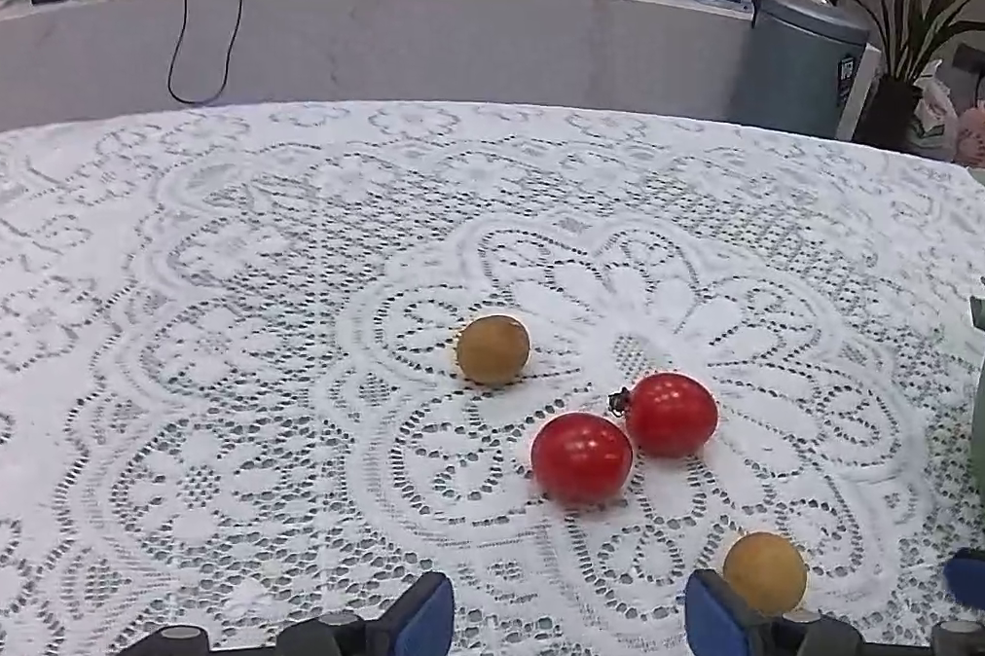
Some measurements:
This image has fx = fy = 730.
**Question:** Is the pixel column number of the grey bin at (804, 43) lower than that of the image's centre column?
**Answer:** no

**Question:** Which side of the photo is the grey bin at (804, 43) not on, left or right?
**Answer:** left

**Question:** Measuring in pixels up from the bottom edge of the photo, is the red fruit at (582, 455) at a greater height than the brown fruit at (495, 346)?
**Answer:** no

